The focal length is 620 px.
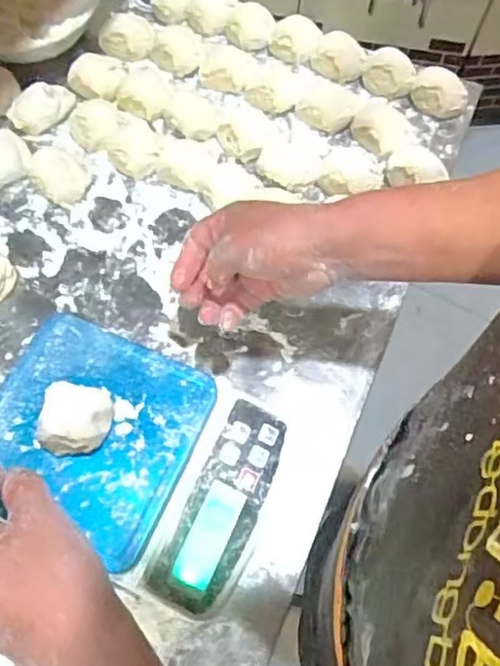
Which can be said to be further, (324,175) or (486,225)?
(324,175)

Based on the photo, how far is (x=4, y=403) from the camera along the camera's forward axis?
443 mm

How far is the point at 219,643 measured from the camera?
43.8 centimetres

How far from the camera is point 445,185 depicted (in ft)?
1.211

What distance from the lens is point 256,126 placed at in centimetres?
59.3

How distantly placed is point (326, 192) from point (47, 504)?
1.284 ft

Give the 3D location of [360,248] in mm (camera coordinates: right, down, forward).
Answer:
(67, -52, 379)

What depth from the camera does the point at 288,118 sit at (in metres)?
0.616

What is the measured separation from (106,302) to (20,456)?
154 millimetres

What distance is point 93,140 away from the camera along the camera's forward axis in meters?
0.568

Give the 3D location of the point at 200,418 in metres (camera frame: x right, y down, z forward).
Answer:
(-0.036, 0.061, 0.451)

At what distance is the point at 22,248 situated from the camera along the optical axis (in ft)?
1.771

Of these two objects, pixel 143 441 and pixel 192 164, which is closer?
pixel 143 441

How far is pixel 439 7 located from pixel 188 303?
3.624 feet

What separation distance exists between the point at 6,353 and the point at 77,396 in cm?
11.6

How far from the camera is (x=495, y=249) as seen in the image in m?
0.357

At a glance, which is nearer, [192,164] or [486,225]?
[486,225]

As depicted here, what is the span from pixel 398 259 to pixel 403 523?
0.161m

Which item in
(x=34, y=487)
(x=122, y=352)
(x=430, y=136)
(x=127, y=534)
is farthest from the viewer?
(x=430, y=136)

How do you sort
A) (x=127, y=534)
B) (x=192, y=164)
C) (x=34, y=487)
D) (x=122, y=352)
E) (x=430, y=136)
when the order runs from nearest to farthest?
(x=34, y=487)
(x=127, y=534)
(x=122, y=352)
(x=192, y=164)
(x=430, y=136)

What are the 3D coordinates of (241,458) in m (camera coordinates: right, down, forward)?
(-0.006, 0.090, 0.456)

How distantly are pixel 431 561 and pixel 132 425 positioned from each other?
254 millimetres

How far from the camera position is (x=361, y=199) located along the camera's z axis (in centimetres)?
37.9
